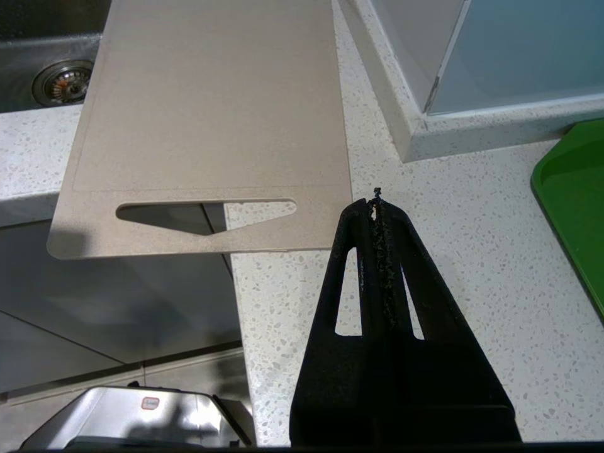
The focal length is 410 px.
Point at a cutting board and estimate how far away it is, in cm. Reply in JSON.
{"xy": [211, 126], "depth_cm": 38.6}
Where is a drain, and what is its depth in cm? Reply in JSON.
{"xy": [63, 80], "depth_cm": 68.4}
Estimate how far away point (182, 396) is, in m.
0.797
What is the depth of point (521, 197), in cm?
37.5
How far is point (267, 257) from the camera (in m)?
0.324
